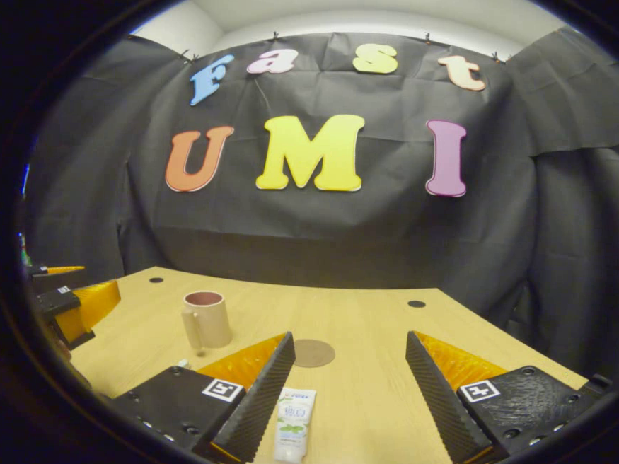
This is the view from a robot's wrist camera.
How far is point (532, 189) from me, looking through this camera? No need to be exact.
21in
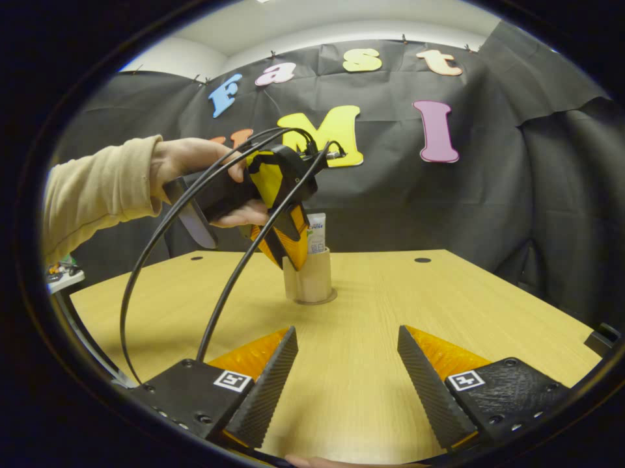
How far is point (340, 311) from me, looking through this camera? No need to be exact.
13in
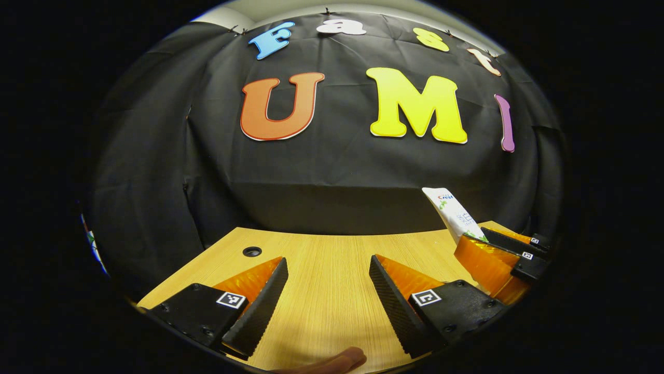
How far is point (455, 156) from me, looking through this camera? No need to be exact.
16in
